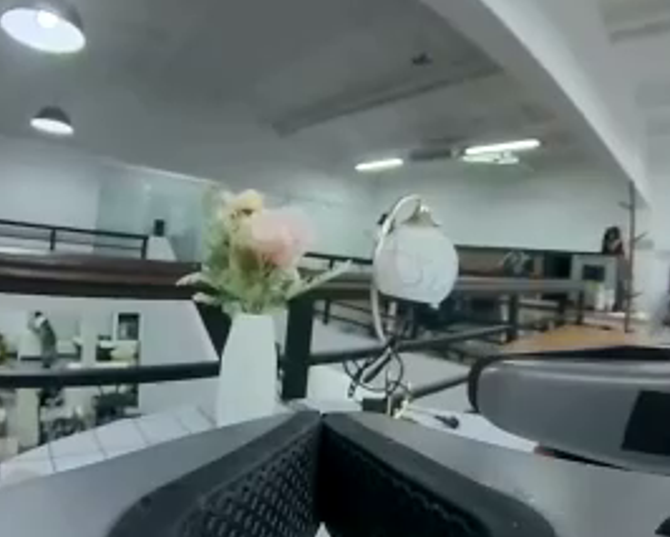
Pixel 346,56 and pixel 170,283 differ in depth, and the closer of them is pixel 170,283.
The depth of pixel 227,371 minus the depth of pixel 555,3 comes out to -1.53 meters.
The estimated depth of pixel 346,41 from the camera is 3.60 meters.
